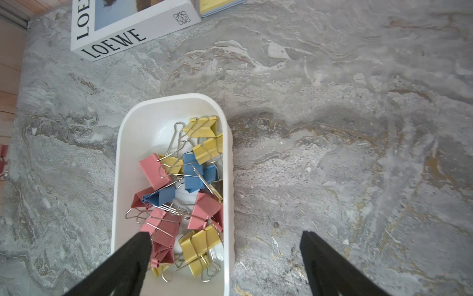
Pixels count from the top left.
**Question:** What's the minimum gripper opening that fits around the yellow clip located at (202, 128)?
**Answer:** Close to 0.029 meters.

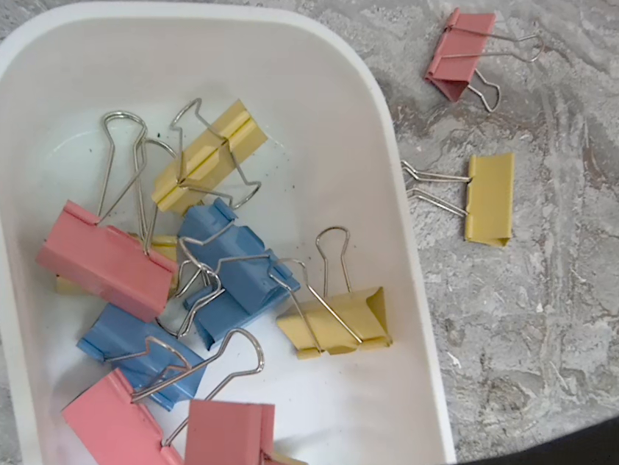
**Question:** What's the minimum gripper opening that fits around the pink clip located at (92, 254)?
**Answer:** Close to 0.027 meters.

